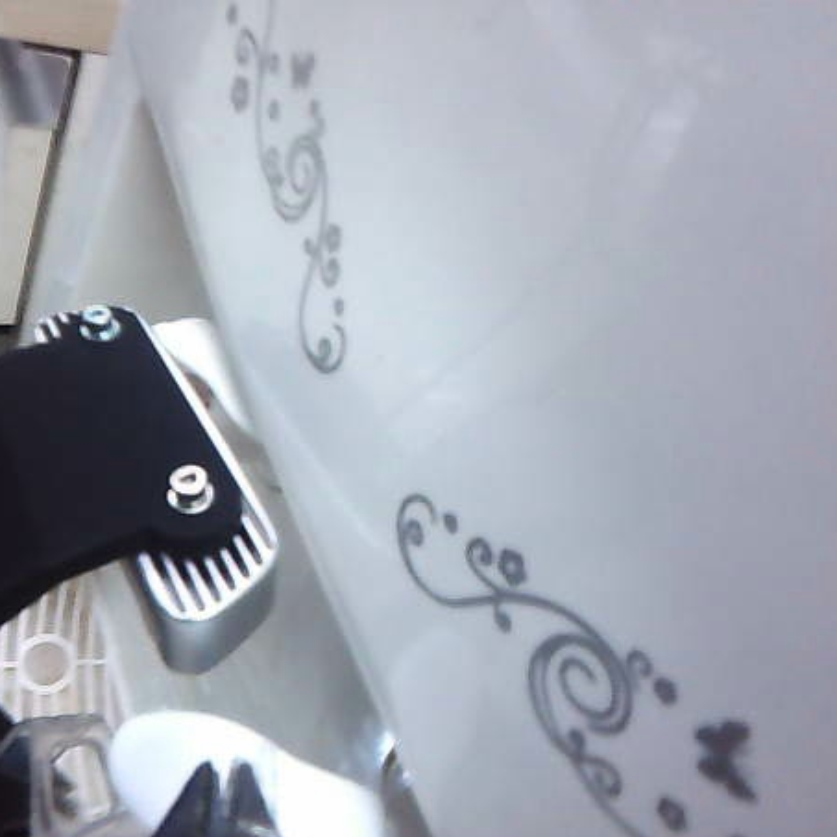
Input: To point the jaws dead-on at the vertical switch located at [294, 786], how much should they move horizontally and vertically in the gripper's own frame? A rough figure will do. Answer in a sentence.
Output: The gripper should go 1 cm to the right and 3 cm down.
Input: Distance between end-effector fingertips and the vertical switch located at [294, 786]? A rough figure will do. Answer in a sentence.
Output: The fingertips are 4 cm from the vertical switch located at [294, 786].
